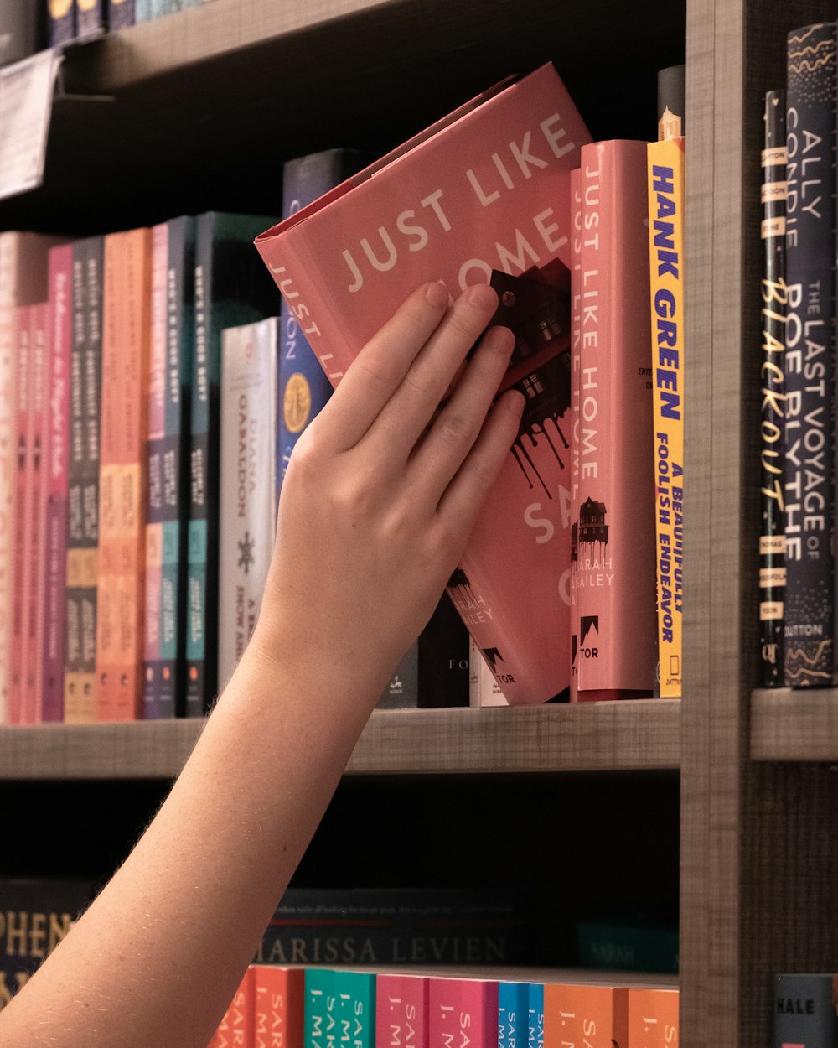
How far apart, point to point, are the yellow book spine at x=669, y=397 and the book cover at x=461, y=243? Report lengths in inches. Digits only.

4.0

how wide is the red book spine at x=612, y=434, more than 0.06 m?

nope

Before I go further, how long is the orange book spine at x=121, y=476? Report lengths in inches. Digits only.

8.9

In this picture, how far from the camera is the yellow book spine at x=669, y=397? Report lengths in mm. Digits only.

868

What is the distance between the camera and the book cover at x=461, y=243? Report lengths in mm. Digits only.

898

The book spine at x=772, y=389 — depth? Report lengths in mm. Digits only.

826

